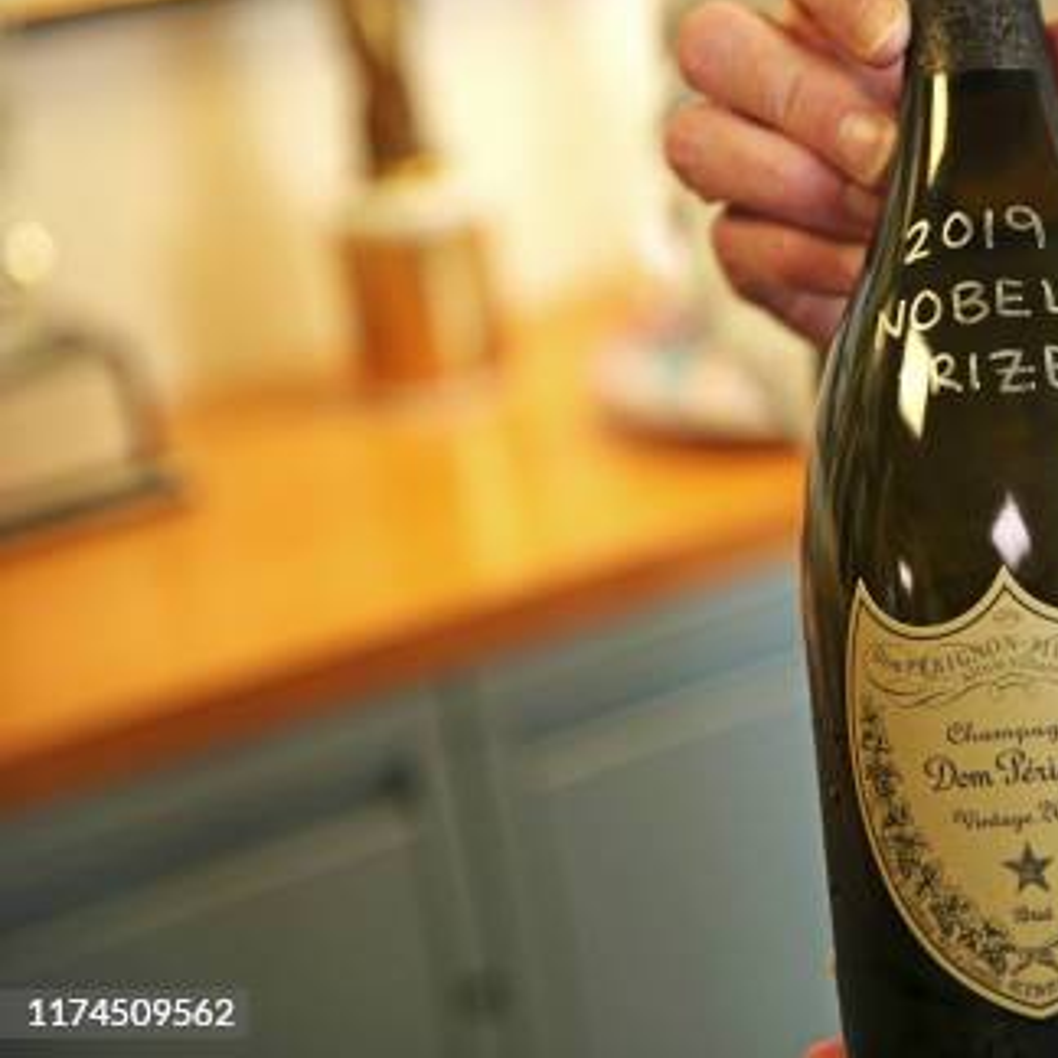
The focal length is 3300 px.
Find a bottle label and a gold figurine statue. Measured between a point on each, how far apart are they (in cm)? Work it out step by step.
Bottle label: pixel (1026, 782), depth: about 64.7 cm
Gold figurine statue: pixel (403, 181), depth: about 165.1 cm
Gap in the image plane: about 35.4 cm
Depth gap = 165.1 - 64.7 = 100.4 cm
Distance = sqrt(gap in the image plane^2 + depth gap^2) = sqrt(35.4^2 + 100.4^2) = 106.5 cm
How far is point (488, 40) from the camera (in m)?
1.785
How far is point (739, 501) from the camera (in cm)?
147.8
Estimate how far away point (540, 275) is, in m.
1.850
